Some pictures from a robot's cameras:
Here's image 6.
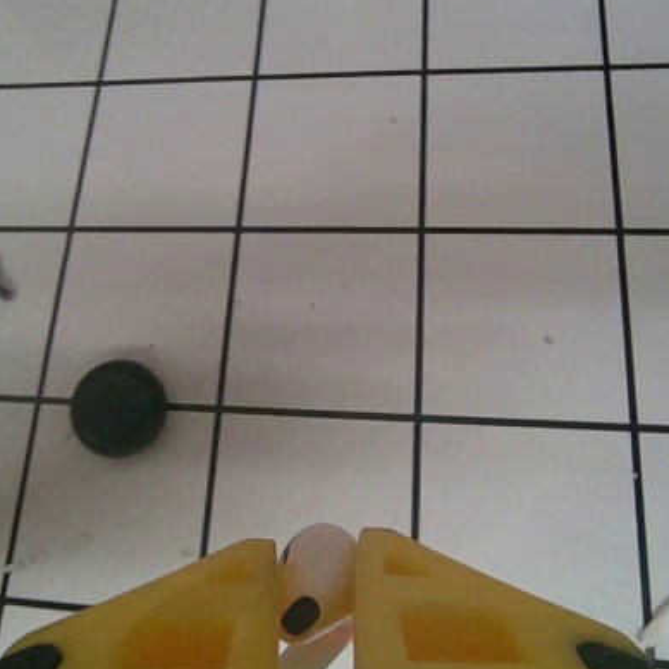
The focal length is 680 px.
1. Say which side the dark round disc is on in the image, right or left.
Left
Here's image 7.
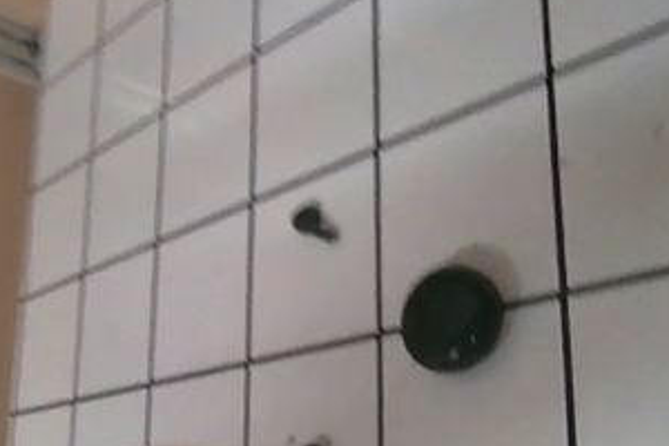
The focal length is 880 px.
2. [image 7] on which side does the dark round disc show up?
Right
